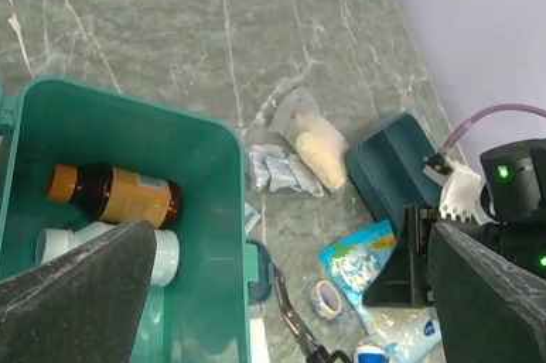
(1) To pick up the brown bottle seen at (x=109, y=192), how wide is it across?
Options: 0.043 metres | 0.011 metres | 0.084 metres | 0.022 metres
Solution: 0.043 metres
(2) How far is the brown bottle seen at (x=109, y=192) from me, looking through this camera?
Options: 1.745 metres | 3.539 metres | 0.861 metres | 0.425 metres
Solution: 0.425 metres
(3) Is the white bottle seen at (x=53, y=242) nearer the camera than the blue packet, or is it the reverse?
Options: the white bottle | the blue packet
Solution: the white bottle
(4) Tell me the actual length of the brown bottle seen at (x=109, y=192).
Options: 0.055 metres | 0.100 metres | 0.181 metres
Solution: 0.100 metres
